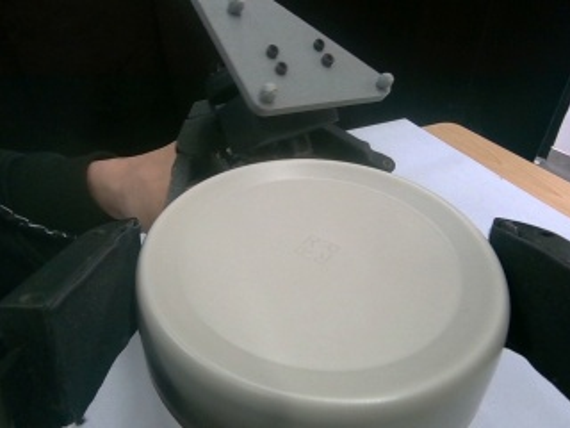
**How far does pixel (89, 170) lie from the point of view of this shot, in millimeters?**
253

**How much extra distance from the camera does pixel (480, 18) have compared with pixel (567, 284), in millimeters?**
1151

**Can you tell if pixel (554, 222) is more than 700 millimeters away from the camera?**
Nope.

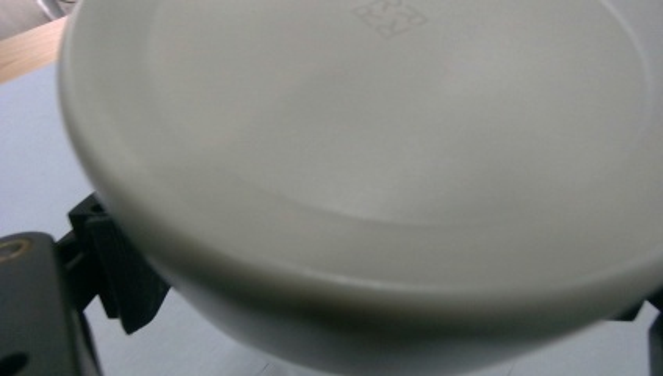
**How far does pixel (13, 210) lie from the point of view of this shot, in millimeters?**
204

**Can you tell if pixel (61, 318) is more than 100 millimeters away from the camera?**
Nope.

